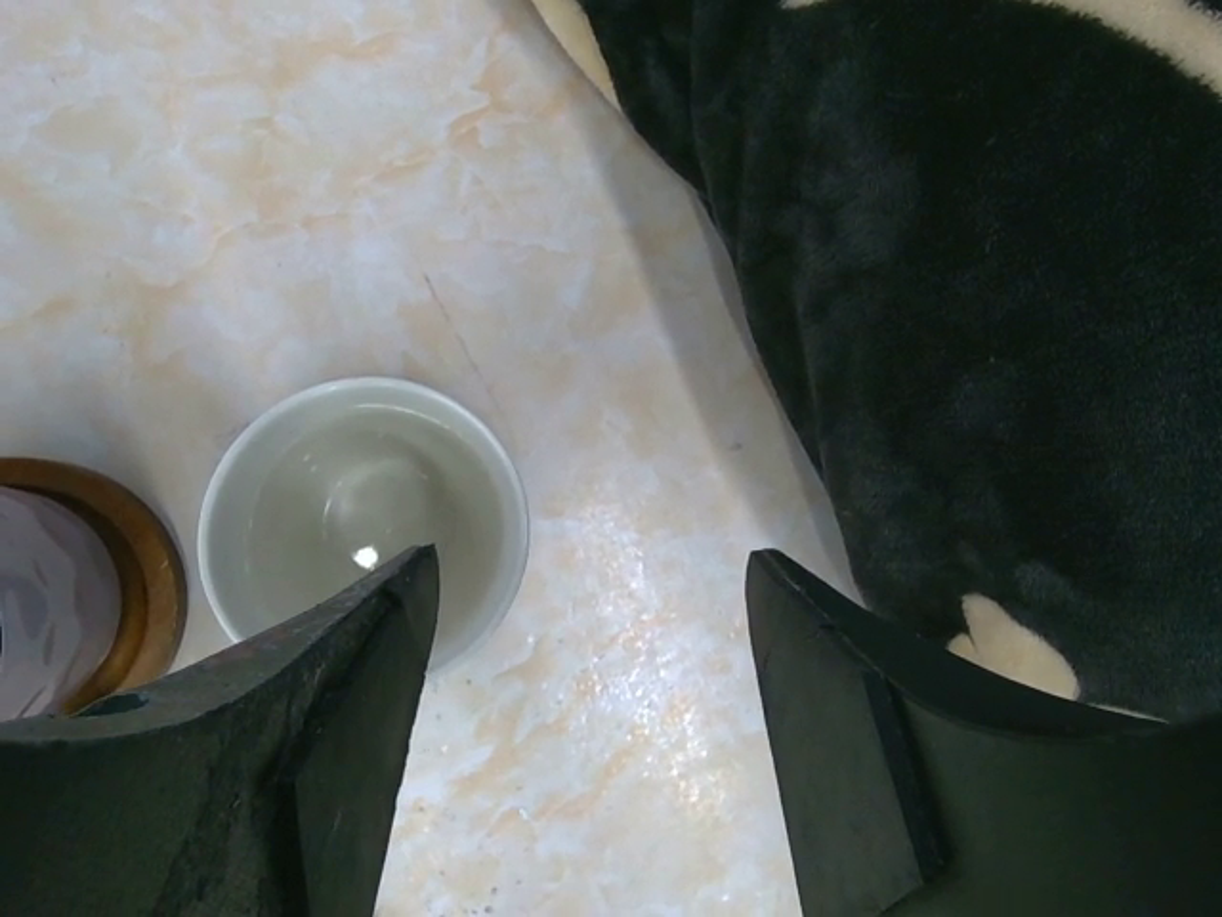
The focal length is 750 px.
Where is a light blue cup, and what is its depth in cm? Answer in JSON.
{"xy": [363, 507], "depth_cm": 29.8}
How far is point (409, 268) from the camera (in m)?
0.31
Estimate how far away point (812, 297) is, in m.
0.25
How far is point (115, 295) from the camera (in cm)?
28.3
